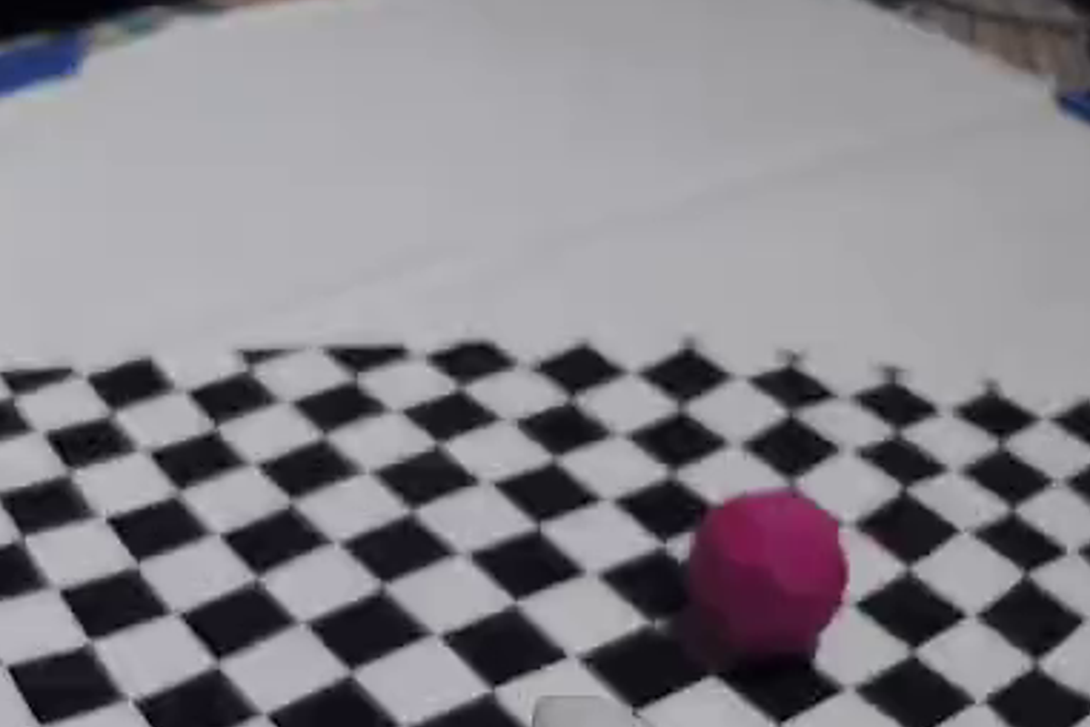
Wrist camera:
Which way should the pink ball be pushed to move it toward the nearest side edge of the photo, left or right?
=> right
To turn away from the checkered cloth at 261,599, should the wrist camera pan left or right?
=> right
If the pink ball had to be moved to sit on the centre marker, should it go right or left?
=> left
